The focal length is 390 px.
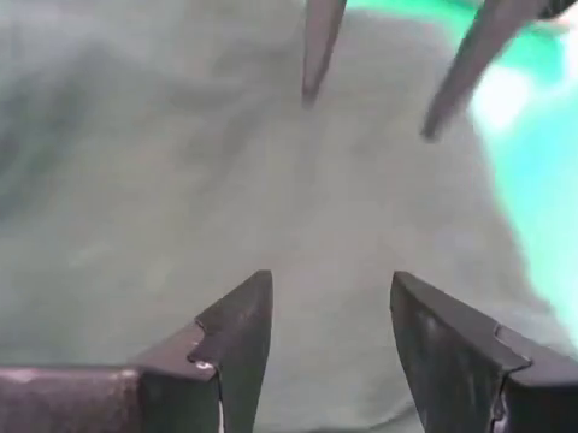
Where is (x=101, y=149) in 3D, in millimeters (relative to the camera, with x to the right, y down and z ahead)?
(-115, -41, 237)

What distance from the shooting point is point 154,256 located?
0.214 m

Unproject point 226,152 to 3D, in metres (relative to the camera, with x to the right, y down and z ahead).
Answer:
(-0.040, -0.041, 0.250)

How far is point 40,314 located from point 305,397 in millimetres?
138

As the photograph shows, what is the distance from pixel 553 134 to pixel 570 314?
5.75 inches

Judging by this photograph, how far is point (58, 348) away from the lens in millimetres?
185

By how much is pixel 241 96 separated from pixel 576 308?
0.254m

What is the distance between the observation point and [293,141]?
0.262 metres

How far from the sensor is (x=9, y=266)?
7.84 inches

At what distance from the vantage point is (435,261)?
242 millimetres

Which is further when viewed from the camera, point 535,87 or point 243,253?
point 535,87

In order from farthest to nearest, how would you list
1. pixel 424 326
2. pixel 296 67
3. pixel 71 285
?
pixel 296 67 → pixel 71 285 → pixel 424 326

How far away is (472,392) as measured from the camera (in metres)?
0.063

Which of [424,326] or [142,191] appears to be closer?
[424,326]

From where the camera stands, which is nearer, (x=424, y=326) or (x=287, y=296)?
(x=424, y=326)

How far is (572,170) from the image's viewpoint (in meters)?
0.293

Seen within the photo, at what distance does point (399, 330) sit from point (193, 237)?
152 mm

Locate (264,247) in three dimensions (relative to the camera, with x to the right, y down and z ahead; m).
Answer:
(-0.014, 0.018, 0.226)

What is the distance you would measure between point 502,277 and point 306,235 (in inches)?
4.97

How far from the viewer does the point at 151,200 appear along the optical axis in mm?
229

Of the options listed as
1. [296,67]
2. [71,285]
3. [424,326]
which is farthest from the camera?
[296,67]

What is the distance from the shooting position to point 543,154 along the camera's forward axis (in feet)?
0.970

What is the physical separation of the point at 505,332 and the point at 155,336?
0.169 meters
